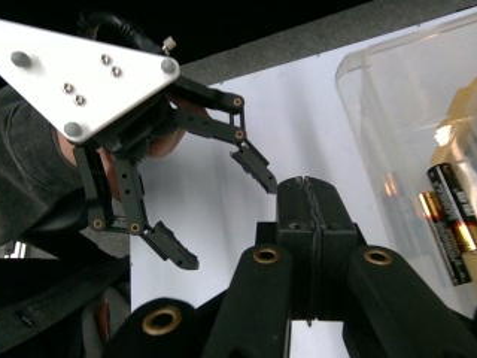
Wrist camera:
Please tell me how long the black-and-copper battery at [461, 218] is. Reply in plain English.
The longest measurement of the black-and-copper battery at [461, 218] is around 5.0 cm.
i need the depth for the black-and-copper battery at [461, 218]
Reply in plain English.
Judging by eye, the black-and-copper battery at [461, 218] is 16.6 cm from the camera.
